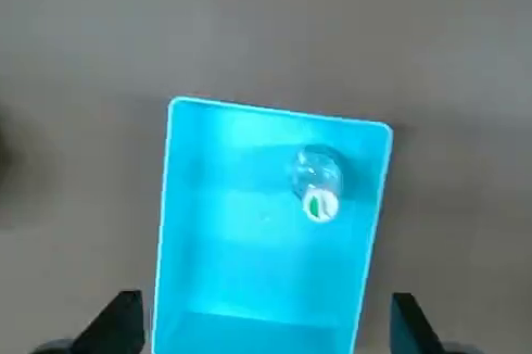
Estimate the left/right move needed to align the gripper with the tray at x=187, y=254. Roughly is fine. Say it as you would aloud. Fourteen centimetres to the left
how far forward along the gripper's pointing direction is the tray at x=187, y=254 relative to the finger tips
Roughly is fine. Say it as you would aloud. Forty centimetres
